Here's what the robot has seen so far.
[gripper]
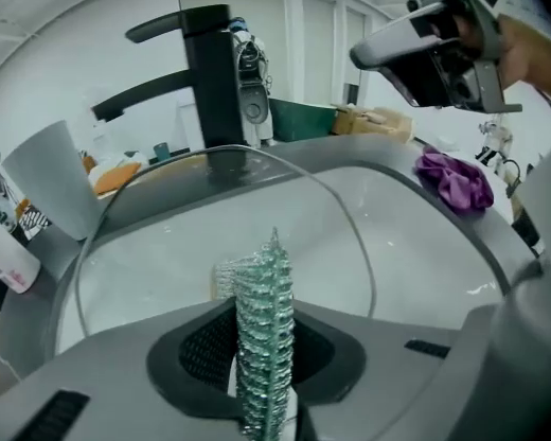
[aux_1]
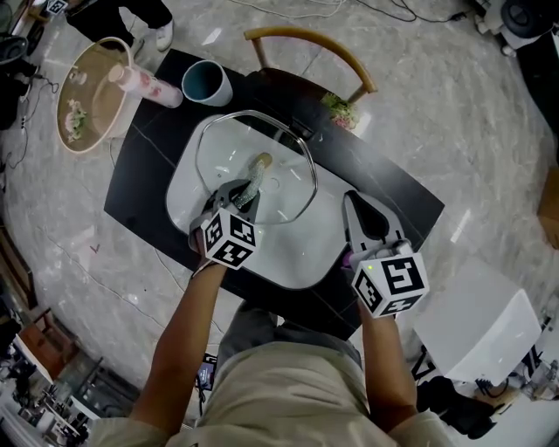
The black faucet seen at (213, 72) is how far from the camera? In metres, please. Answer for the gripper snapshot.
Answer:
roughly 0.11 m
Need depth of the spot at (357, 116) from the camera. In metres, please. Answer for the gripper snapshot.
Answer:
roughly 2.14 m
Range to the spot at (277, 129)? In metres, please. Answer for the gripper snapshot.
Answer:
roughly 2.32 m
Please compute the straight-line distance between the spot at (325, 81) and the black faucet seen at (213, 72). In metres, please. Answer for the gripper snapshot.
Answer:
roughly 3.57 m
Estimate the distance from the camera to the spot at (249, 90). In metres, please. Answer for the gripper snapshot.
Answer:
roughly 1.50 m
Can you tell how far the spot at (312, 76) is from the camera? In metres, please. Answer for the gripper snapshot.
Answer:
roughly 2.29 m
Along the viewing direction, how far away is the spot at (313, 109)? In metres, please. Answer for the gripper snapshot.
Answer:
roughly 2.03 m
